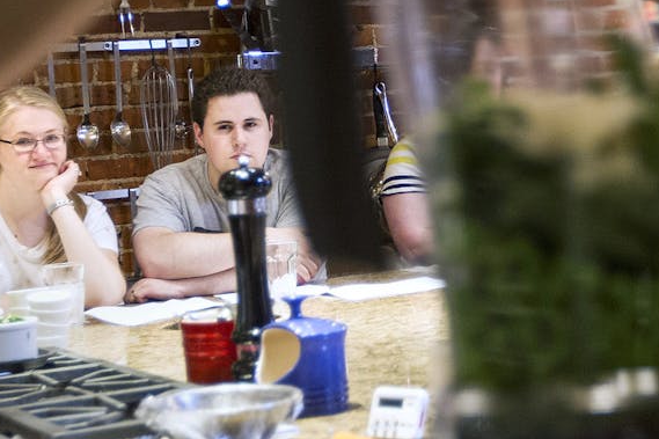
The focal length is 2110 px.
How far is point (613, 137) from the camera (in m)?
1.449
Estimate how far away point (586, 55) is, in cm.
148.8
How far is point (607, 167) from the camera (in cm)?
144.3
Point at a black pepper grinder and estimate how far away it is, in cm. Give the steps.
Pixel: (249, 262)
Opposite edges: (246, 158), (250, 380)
Size in the image = √((250 - 246)² + (380 - 158)²) = 222 px
Real size ≈ 26.2 cm
Depth = focal length × real size / size in the image = 2110 × 26.2 / 222 = 249.0 cm
